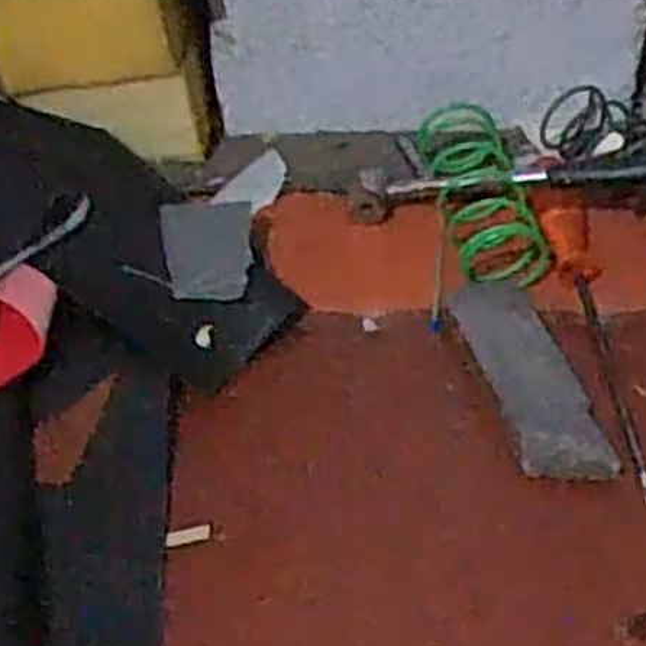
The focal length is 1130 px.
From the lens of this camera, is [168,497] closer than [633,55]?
Yes

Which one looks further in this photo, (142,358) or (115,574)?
(142,358)

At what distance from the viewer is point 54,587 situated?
0.58 metres

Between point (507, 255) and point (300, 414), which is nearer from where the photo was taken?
point (300, 414)

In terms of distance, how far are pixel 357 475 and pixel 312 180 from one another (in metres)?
0.27

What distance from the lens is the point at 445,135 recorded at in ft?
2.56

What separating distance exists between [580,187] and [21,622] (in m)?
0.44

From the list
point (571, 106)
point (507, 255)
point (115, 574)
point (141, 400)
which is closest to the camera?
point (115, 574)

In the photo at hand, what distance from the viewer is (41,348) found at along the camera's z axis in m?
0.66

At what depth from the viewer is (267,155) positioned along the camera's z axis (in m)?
0.82

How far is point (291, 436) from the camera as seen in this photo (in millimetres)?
637

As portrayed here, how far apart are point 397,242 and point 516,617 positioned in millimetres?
283

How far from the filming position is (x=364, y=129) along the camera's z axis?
0.84 metres

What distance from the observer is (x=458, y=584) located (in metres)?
0.58

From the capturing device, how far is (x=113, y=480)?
0.61 meters

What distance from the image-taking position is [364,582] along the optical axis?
581mm

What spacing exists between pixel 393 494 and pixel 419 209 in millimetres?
224

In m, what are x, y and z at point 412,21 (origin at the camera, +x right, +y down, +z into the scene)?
(0.063, -0.214, 0.788)

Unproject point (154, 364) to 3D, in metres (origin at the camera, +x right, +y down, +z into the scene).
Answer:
(-0.098, 0.024, 0.663)

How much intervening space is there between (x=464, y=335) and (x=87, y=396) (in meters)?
0.22

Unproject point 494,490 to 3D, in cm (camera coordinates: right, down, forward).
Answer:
(9.2, 8.9, 60.9)

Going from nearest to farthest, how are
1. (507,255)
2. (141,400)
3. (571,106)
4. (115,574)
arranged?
(115,574), (141,400), (507,255), (571,106)

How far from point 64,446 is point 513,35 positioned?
423mm
